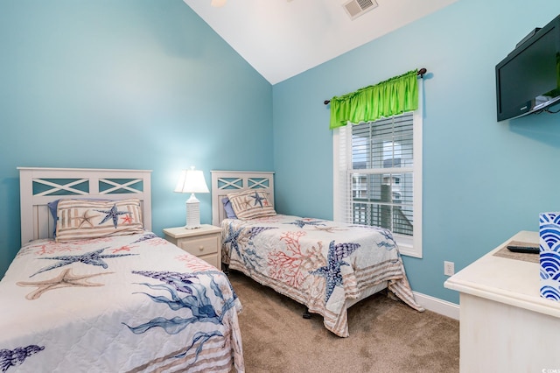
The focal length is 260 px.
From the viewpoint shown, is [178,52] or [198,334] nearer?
[198,334]

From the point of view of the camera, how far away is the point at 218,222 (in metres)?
3.28

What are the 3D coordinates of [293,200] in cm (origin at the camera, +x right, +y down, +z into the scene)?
(19, 19, 361)

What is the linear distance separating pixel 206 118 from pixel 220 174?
0.72m

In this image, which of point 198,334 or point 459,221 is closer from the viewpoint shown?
point 198,334

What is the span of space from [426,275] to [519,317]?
170cm

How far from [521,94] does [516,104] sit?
7 cm

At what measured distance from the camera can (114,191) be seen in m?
2.60

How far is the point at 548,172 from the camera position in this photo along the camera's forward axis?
1710 mm

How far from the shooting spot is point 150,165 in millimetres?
2861

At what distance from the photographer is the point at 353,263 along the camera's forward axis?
1956 millimetres

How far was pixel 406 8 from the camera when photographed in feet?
7.45

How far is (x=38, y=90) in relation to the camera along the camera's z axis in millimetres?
2271

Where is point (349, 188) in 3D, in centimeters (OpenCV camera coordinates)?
(81, 3, 302)

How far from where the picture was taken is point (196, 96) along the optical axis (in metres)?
3.17

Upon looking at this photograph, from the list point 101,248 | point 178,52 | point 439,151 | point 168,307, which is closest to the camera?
point 168,307

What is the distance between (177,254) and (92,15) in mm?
2529

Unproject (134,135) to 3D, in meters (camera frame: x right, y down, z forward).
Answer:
(-1.55, -0.54, 2.75)

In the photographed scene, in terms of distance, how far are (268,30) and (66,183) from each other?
2.66 m

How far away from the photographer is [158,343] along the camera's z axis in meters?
1.07

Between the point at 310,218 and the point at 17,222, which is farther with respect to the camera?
the point at 310,218

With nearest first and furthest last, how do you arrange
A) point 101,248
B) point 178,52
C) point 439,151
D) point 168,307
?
point 168,307, point 101,248, point 439,151, point 178,52

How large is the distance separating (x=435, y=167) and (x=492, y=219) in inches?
22.0
